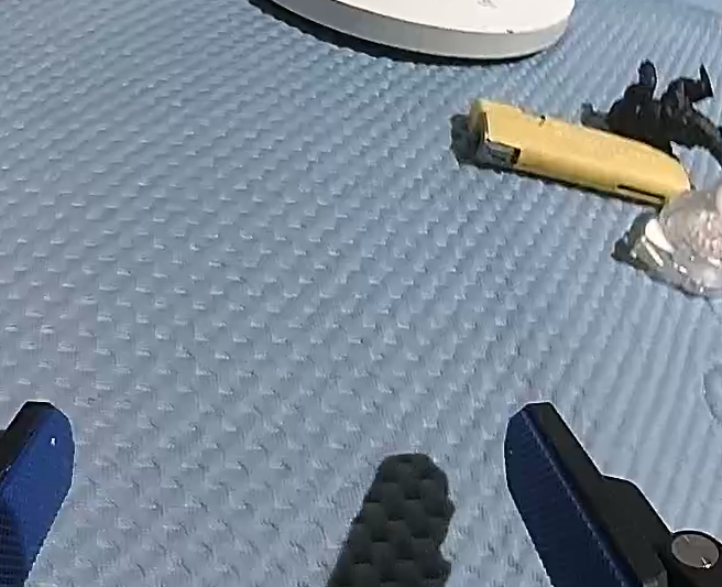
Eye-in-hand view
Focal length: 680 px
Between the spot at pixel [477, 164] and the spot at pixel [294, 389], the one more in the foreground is the spot at pixel [294, 389].
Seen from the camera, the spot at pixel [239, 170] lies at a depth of 0.178 m.
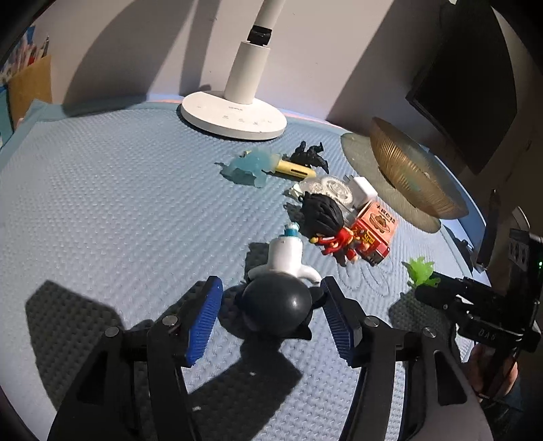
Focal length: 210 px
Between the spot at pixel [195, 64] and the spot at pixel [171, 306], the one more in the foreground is the spot at pixel [171, 306].
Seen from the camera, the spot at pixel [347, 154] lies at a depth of 0.316 m.
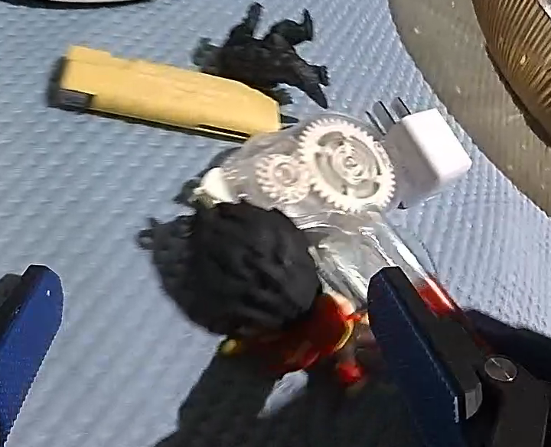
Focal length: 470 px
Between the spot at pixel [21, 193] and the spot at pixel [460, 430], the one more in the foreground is the spot at pixel [460, 430].
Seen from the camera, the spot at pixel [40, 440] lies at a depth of 0.099 m.
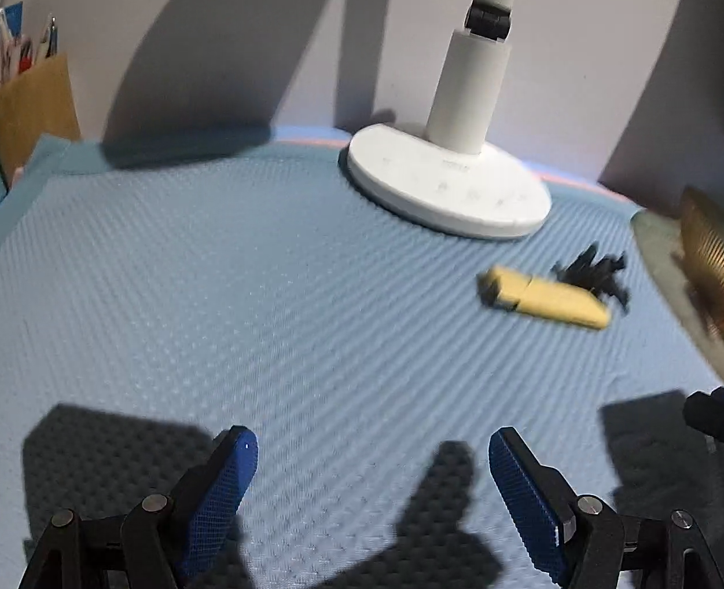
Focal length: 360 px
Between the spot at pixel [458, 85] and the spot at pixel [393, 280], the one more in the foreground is the spot at pixel [393, 280].
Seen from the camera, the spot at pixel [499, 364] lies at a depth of 0.146 m.
